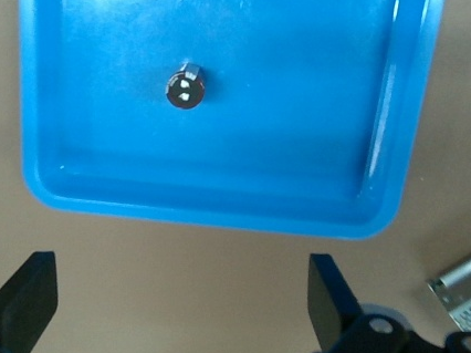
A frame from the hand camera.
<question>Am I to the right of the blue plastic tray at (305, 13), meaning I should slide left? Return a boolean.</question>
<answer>False</answer>
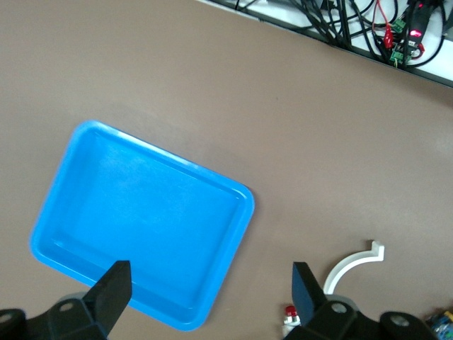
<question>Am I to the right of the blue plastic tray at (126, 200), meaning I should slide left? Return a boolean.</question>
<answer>True</answer>
